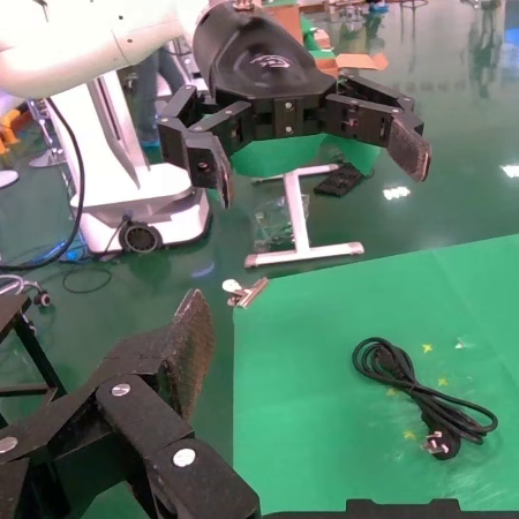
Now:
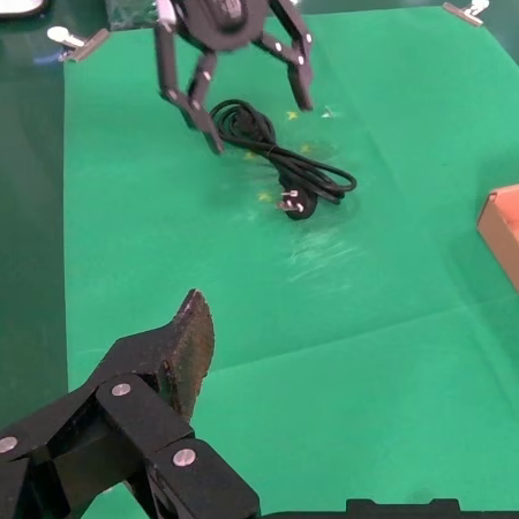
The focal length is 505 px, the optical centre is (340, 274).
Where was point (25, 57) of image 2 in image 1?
[186, 272]
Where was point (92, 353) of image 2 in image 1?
out of view
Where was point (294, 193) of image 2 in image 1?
[438, 434]
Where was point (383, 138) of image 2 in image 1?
[517, 368]
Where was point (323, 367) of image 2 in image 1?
out of view
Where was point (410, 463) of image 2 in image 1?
out of view
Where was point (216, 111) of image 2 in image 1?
[358, 349]
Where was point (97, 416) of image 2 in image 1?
on the gripper
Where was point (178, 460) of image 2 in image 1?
on the gripper
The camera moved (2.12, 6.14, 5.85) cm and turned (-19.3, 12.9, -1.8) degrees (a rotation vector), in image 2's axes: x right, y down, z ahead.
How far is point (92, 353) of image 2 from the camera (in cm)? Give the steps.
In image 1: out of view, so can't triangulate
Estimated depth ≈ 39.7 cm
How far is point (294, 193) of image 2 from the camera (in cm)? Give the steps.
In image 1: (438, 434)
Lens distortion: small
With the camera's turn undone = (438, 434) rotated by (19.3, -12.9, 1.8) degrees = (318, 258)
Shift in y = 258 - 193 = 65 px
Pixels from centre = 258 - 274 = -16 px
Depth = (focal length × move down - pixels from centre × move ahead) / shift = (505 × 6.14 - (-16) × 5.85) / 65 = (3100.7 - (-93.6)) / 65 = 3194.3 / 65 = 49.1 cm
